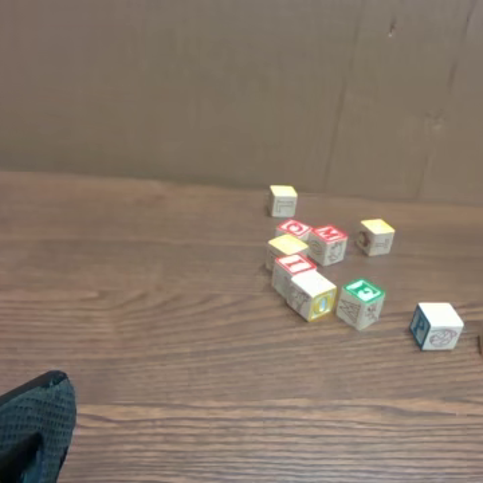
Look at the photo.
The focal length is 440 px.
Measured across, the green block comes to 4 cm.
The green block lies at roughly 37 cm from the camera.
